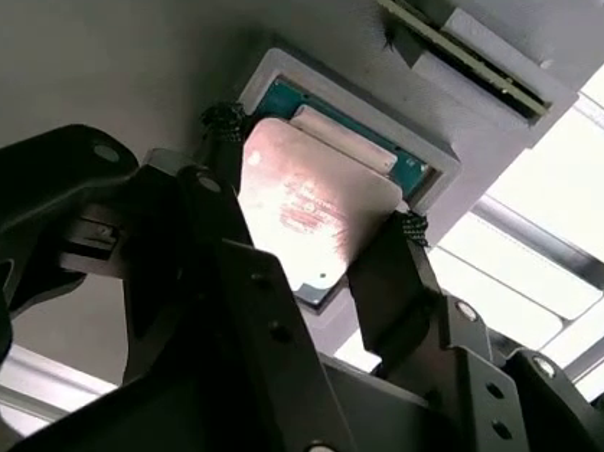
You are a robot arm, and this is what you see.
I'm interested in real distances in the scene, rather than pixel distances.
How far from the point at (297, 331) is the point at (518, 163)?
4.4 in
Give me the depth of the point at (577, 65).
5.8 in
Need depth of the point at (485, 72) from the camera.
4.8 in
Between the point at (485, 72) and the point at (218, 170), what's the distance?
2.3 in
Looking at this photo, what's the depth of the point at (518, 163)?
6.6 in
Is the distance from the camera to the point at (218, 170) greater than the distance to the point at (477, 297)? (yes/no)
No
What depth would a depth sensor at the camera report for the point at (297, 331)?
3.2 in
